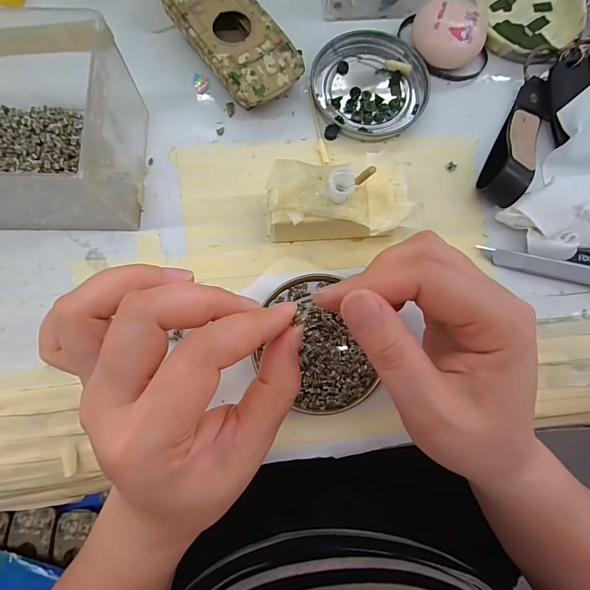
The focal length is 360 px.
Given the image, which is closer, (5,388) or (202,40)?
(5,388)

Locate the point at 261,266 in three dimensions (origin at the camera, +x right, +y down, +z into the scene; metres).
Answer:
(-0.021, -0.018, 0.228)

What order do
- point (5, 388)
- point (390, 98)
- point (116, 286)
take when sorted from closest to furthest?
point (116, 286) → point (5, 388) → point (390, 98)

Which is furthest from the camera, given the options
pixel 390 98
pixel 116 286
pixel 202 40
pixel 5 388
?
pixel 390 98

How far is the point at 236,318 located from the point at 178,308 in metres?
0.021

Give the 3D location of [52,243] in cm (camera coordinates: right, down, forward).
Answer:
(-15.1, -3.2, 22.7)

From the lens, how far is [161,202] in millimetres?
235

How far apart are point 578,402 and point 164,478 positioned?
23.7cm

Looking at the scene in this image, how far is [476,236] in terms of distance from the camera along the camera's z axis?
0.779 ft

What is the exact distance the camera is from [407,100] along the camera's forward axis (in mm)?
253

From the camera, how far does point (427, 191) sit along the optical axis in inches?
9.47

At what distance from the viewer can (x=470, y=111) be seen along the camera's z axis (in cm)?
25.5

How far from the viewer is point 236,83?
0.743ft

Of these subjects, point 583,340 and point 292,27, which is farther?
point 292,27

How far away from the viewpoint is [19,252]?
22.4cm

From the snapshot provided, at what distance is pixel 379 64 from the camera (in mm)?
257

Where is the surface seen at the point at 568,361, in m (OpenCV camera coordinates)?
(0.166, 0.040, 0.220)

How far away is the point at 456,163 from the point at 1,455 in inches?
12.84

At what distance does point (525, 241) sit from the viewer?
0.228 metres

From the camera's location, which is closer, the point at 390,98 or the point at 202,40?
the point at 202,40

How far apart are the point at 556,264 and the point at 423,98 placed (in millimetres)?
140

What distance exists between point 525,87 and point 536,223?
108 mm

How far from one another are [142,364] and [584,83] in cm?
31.1
